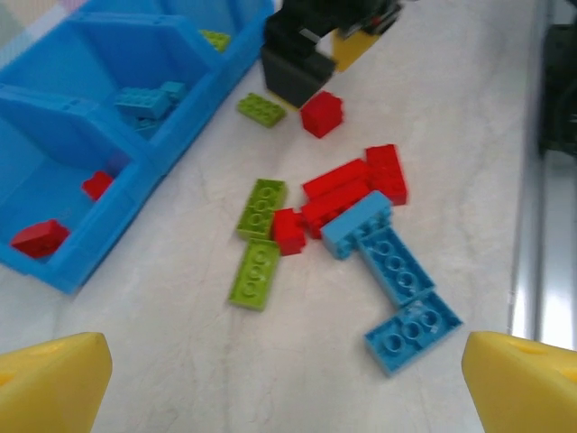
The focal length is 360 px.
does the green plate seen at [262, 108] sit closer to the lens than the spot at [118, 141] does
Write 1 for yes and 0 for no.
0
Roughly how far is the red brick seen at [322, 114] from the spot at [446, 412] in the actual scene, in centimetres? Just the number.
29.5
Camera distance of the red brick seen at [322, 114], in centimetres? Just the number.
38.6
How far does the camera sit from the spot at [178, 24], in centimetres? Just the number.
40.1
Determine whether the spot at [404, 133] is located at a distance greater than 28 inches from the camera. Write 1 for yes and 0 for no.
0
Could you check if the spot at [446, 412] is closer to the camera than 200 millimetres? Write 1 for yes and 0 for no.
0
